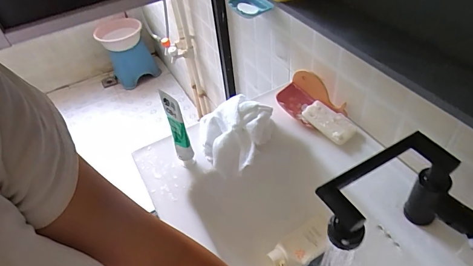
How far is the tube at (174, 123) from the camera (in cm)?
67.7
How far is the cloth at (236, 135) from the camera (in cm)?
76.7
